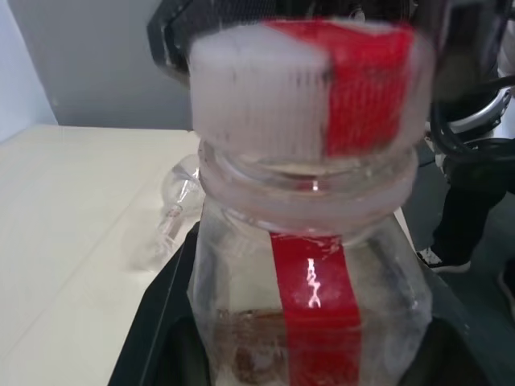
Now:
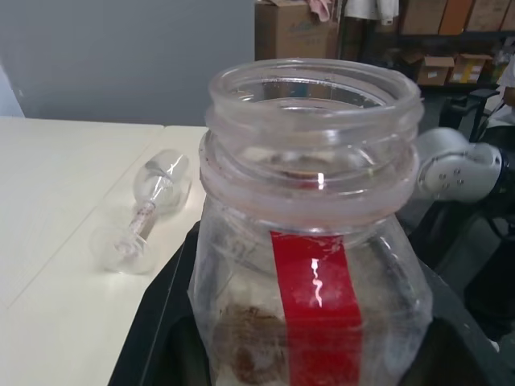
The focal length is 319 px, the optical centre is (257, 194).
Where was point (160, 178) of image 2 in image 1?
[186, 181]
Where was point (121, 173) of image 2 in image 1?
[150, 176]
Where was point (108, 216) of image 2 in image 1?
[137, 218]
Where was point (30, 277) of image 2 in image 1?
[62, 276]
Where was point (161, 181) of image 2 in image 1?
[187, 184]
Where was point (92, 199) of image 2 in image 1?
[121, 201]
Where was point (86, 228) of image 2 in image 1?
[116, 229]
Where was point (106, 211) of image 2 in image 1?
[136, 212]
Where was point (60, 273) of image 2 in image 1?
[91, 272]
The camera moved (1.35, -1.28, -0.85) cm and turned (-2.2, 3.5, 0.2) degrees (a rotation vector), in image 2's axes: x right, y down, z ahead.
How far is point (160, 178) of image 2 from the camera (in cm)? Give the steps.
Same point in image 1: (186, 181)
Lens distortion: small
Corrected for the turn = (186, 181) rotated by (2.2, -3.5, -0.2) degrees = (165, 169)
Parallax in y = 169 − 178 = -9 px, too small to triangulate
Depth by eye ≈ 40.8 cm
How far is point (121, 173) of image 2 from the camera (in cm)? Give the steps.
Same point in image 1: (150, 176)
Lens distortion: small
Corrected for the turn = (150, 176) rotated by (2.2, -3.5, -0.2) degrees = (127, 164)
Parallax in y = 164 − 173 = -9 px, too small to triangulate
Depth by eye ≈ 49.1 cm
